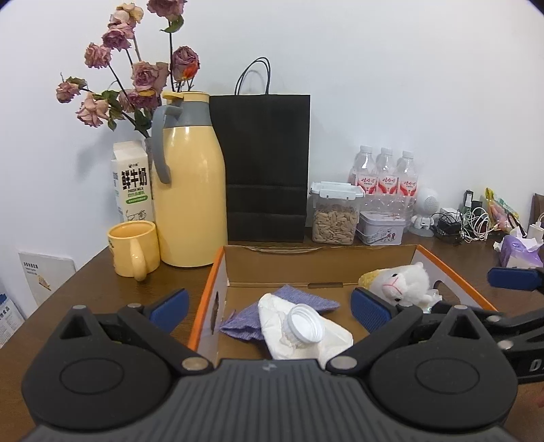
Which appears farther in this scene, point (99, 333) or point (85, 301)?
point (85, 301)

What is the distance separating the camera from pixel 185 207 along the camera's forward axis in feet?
1.338

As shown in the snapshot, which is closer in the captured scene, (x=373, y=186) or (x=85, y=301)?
(x=85, y=301)

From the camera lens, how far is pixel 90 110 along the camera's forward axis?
0.361 metres

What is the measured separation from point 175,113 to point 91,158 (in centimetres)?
46.9

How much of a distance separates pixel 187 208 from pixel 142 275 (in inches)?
5.29

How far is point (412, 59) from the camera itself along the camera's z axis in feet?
1.715

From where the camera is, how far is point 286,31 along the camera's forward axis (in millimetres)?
514

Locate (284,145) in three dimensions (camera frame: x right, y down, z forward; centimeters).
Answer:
(3.0, -17.1, 51.1)

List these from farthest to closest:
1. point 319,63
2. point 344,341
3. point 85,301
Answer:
point 319,63
point 85,301
point 344,341

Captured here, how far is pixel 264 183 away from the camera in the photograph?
0.540 metres

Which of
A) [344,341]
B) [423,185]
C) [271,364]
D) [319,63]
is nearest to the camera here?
[271,364]

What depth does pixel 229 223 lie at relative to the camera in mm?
566

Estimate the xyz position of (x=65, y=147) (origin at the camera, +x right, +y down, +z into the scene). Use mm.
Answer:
(-675, -263, 601)

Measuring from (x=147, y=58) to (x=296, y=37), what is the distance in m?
0.411

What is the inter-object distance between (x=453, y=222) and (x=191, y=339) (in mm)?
730

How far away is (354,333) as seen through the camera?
289 mm

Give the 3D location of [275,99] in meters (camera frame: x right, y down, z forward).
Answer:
(0.011, -0.267, 0.481)

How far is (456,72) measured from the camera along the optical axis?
0.520m

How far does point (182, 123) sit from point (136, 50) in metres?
0.250

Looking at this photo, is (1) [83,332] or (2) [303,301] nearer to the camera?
(1) [83,332]

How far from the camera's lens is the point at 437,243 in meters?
0.572

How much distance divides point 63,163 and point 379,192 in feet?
3.216
